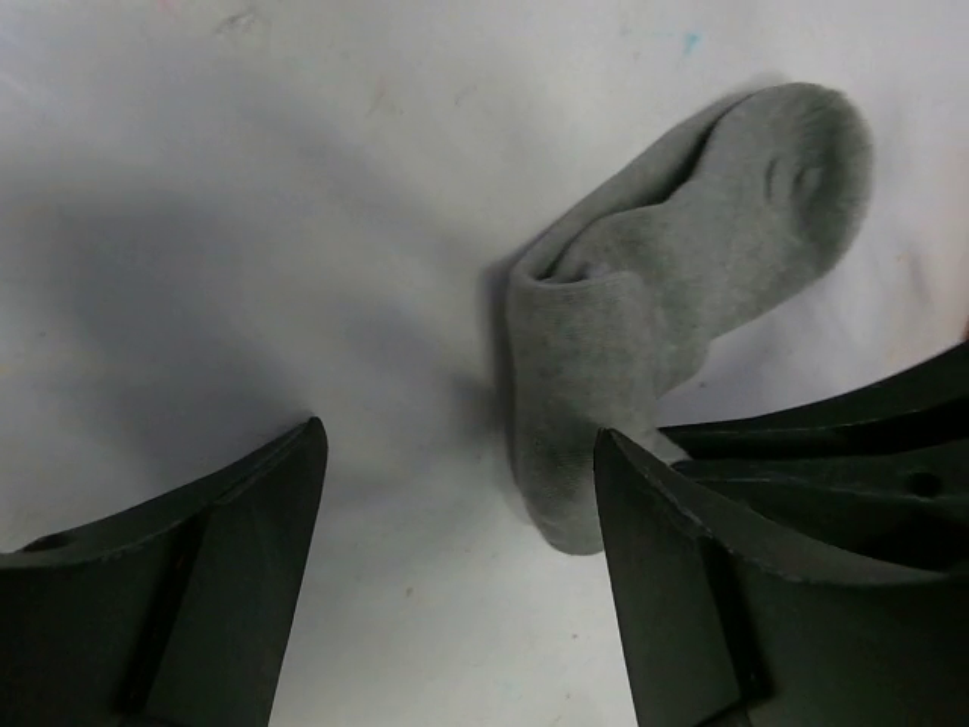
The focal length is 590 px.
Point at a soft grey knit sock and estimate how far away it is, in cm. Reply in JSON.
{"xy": [742, 205], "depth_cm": 20.1}
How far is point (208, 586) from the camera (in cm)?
8.7
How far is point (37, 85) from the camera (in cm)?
9.7
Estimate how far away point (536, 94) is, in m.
0.15
